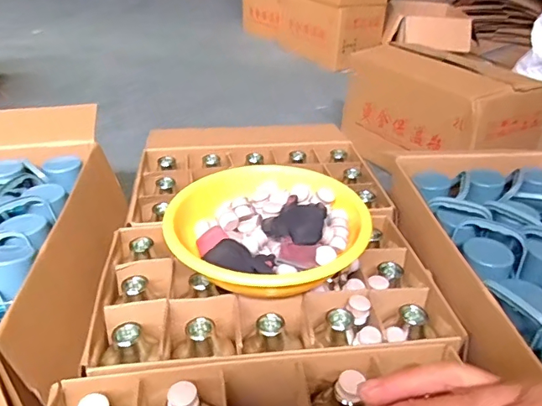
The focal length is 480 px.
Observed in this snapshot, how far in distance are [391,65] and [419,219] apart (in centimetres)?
107.2

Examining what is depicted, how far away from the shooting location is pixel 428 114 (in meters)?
1.687

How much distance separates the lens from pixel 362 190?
118.4 centimetres

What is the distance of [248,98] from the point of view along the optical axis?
287.0cm

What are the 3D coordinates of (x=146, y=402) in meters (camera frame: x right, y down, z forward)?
(-0.180, 0.287, 0.693)

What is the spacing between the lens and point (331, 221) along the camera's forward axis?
2.959 feet

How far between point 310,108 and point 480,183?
1.541 m

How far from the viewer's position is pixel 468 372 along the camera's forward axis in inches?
10.02

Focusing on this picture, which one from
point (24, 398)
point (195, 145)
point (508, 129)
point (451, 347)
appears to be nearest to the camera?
point (24, 398)

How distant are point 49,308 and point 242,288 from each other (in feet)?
1.041

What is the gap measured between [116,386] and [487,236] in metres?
0.713

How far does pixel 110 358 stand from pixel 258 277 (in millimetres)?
265

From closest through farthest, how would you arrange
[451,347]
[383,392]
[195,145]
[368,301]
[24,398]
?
[383,392], [24,398], [451,347], [368,301], [195,145]

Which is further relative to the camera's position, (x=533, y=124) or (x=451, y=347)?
(x=533, y=124)

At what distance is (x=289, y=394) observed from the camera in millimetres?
729

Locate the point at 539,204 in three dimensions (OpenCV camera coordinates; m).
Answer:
(0.598, 0.003, 1.073)

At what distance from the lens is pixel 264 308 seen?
0.833 meters

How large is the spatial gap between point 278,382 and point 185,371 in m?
0.141

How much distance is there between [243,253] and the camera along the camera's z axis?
0.809m

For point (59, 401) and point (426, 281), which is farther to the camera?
point (426, 281)

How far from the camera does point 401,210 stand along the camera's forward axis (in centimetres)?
108.8

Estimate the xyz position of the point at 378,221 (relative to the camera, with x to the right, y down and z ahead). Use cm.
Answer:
(23.6, 3.9, 105.1)
